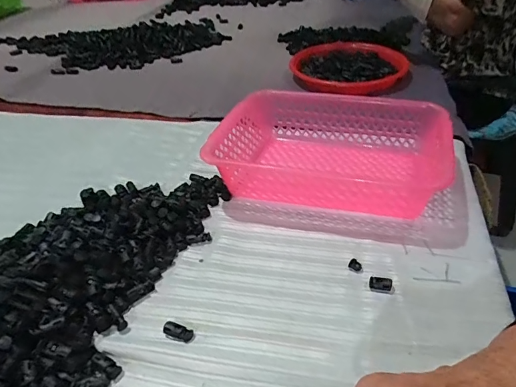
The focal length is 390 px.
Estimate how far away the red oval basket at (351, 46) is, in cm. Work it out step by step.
Opposite edges: (288, 64), (409, 71)
Physical size: about 22.1 cm
Size in pixels = sqrt((409 - 288)^2 + (71 - 64)^2) = 121 px
Depth = focal length * physical size / size in pixels = 390 * 22.1 / 121 = 71.2 cm
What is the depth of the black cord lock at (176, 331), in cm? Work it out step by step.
Opposite edges: (163, 326), (193, 338)
Physical size: about 3.1 cm
Size in pixels = sqrt((193 - 163)^2 + (338 - 326)^2) = 32 px
Depth = focal length * physical size / size in pixels = 390 * 3.1 / 32 = 37.8 cm
